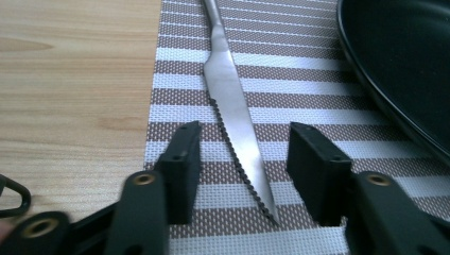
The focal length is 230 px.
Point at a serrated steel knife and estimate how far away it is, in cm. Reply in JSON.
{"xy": [234, 106], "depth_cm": 13.2}
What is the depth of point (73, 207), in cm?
9.6
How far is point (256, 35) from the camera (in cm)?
17.0
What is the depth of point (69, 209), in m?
0.096
